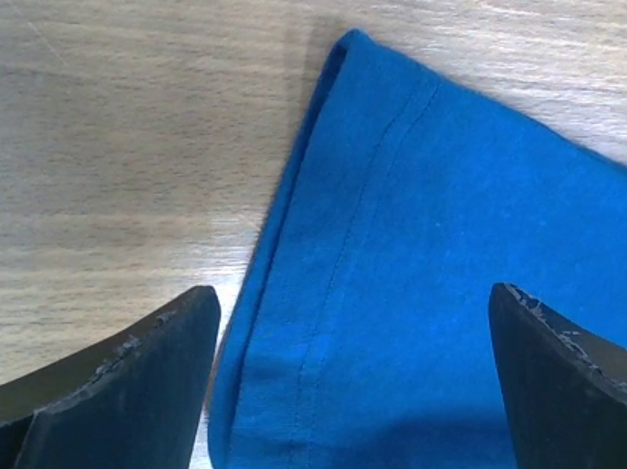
**Question:** Judging from the image, how far is the spot at <312, 274> from the spot at <320, 451>?
[A] 62 mm
[B] 90 mm
[C] 132 mm
**Answer:** [A] 62 mm

**Question:** Is the spot at <320, 451> set back farther from the camera than the spot at <368, 20>?
[A] No
[B] Yes
**Answer:** [B] Yes

**Question:** depth from camera for the spot at <52, 192>
[A] 260 mm
[B] 423 mm
[C] 98 mm
[D] 159 mm
**Answer:** [D] 159 mm

**Question:** For this image, determine the depth of the spot at <312, 274>.
[A] 180 mm
[B] 394 mm
[C] 864 mm
[D] 82 mm
**Answer:** [A] 180 mm

**Question:** depth from camera for the spot at <515, 153>
[A] 700 mm
[B] 178 mm
[C] 353 mm
[D] 90 mm
**Answer:** [B] 178 mm

**Question:** Guess how far the spot at <6, 197> is from the lens.
[A] 158 mm
[B] 18 mm
[C] 37 mm
[D] 76 mm
**Answer:** [A] 158 mm

**Question:** I want to know how far the spot at <88, 354> is from the camera.
[A] 101 mm
[B] 185 mm
**Answer:** [A] 101 mm

